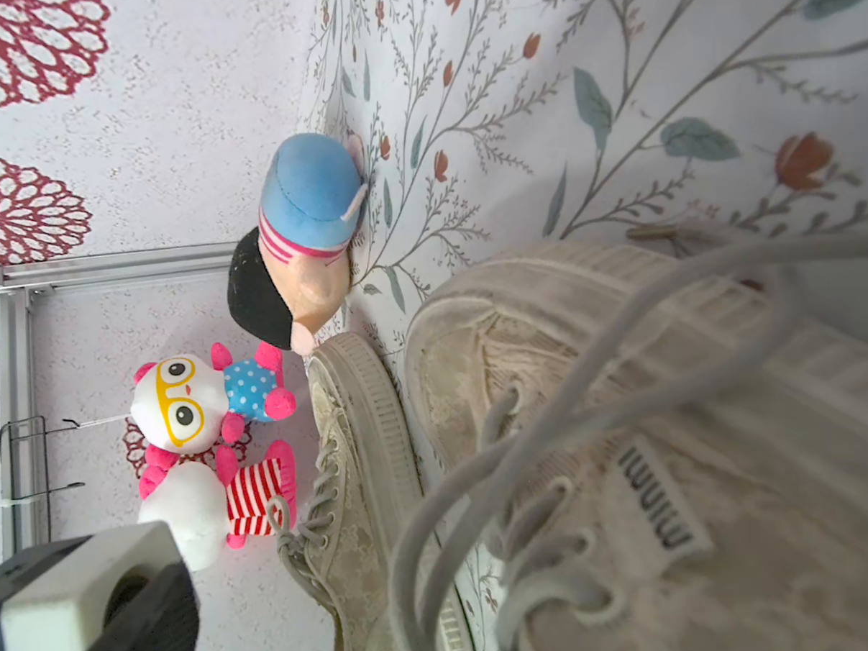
forward end effector travel left to the shoe at pixel (x=368, y=493) (m) ... 0.186
